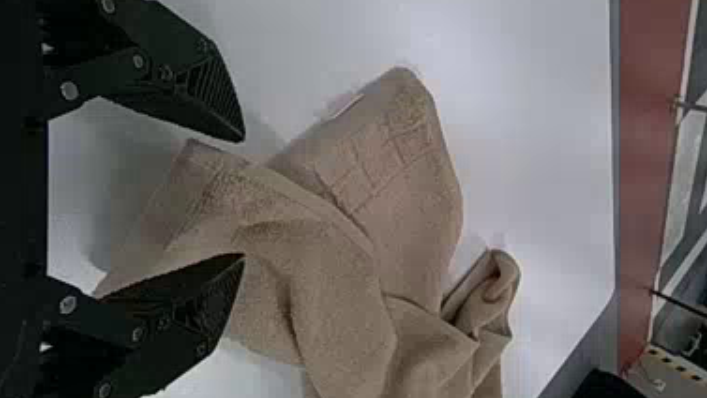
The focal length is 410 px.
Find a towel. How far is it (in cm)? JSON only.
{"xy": [340, 216], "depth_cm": 26.9}
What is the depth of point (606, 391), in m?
3.00
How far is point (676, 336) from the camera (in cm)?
678.5
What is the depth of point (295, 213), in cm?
23.8
